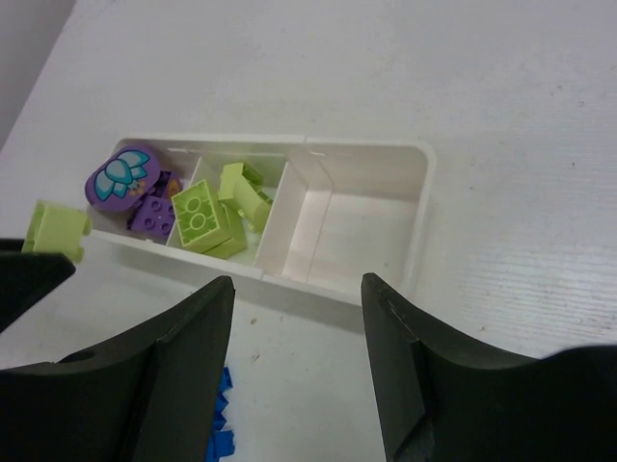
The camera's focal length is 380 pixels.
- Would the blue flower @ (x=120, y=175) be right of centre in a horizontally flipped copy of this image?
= yes
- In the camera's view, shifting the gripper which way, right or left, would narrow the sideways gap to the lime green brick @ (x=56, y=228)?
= left
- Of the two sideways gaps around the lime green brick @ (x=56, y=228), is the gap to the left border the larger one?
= no
